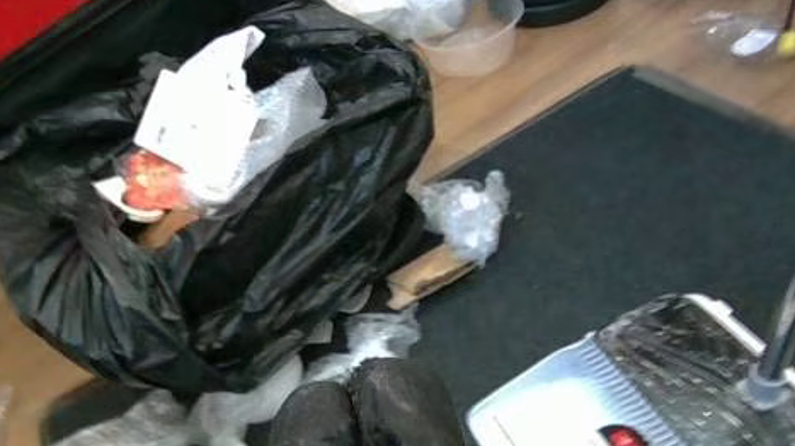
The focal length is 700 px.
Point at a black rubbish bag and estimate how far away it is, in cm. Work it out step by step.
Pixel: (200, 315)
Edge pixels: (10, 297), (395, 43)
Size in pixels = √((395 − 10)² + (297 − 43)²) = 461 px
True size ≈ 49.1 cm
Depth = focal length × true size / size in pixels = 700 × 49.1 / 461 = 74.6 cm
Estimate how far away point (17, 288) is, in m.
0.667
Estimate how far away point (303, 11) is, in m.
0.826
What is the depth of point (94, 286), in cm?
66.7
